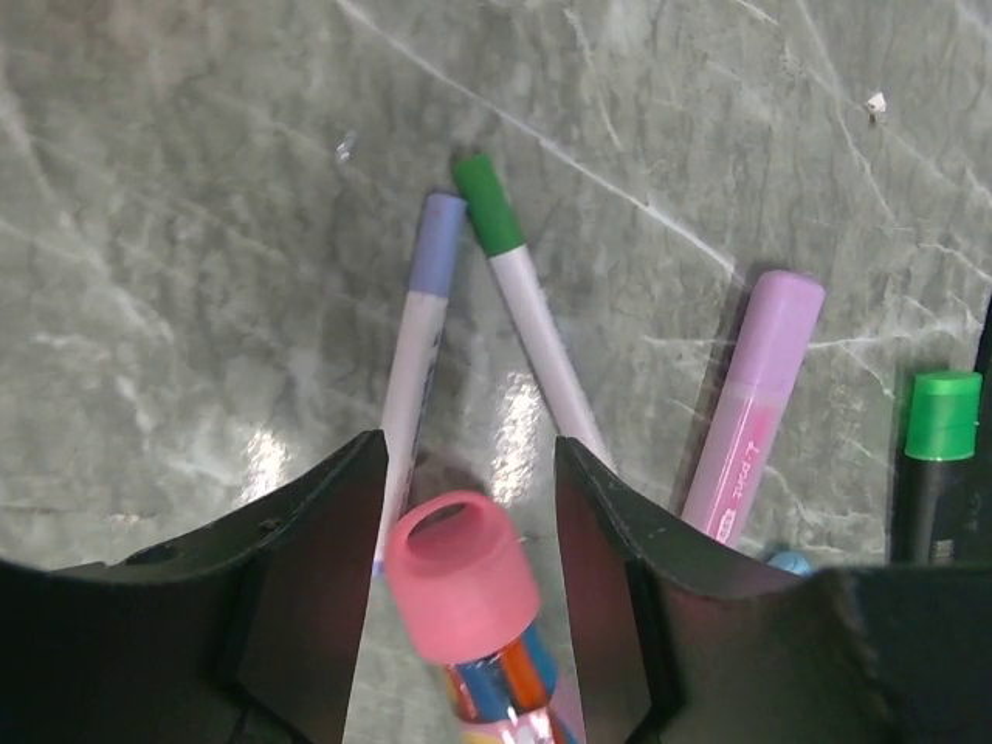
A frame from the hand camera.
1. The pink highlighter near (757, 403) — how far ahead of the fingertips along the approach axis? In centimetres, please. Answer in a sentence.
Along where the gripper points, the separation between its tips and the pink highlighter near (757, 403) is 4.5 centimetres.
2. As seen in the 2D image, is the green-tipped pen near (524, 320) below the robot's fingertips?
No.
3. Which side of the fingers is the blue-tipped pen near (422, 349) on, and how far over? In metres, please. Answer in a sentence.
Laterally, the blue-tipped pen near (422, 349) lies away from the gripper tips by 0.017 metres left.
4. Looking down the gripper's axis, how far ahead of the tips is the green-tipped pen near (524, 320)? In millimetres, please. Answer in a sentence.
In the gripper's forward direction, the gap from the tips to the green-tipped pen near (524, 320) measures 59 millimetres.
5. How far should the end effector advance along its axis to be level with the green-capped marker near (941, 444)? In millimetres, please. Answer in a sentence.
For the fingertips to be even with the green-capped marker near (941, 444), the arm must advance 48 millimetres.
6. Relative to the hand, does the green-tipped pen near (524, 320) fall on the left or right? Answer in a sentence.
In this image, the green-tipped pen near (524, 320) sits on the gripper's right.
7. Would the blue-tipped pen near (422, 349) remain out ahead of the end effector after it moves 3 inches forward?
no
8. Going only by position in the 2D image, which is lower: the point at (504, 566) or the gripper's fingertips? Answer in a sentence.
The point at (504, 566) is lower in the 2D image.
